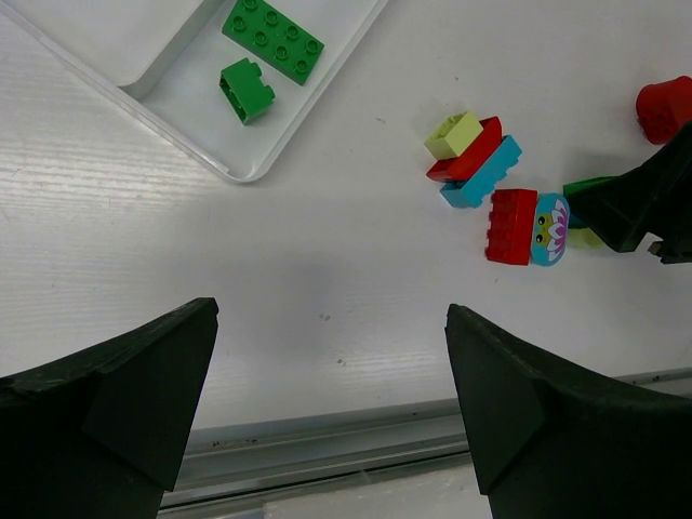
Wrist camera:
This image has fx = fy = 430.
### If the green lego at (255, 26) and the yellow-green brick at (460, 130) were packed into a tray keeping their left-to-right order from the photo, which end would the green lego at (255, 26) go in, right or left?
left

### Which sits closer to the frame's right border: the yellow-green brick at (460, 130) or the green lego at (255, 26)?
the yellow-green brick

